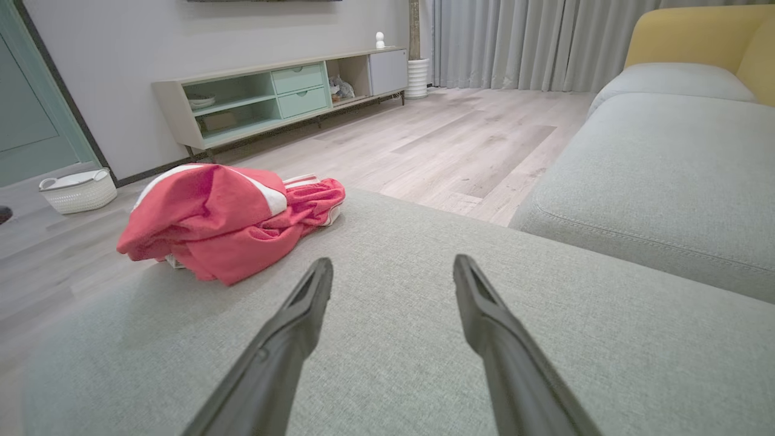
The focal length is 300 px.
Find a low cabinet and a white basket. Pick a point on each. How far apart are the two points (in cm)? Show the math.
Low cabinet: at (285, 97), depth ≈ 202.8 cm
White basket: at (79, 190), depth ≈ 151.6 cm
Difference across the image ≈ 117.5 cm
Depth difference = 202.8 − 151.6 = 51.2 cm
Total distance = √(difference across the image² + depth difference²) = √(117.5² + 51.2²) = 128.2 cm
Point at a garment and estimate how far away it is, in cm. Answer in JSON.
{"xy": [224, 218], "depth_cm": 29.9}
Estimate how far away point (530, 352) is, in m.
0.069
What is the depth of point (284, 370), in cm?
7.2
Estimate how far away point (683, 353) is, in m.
0.216
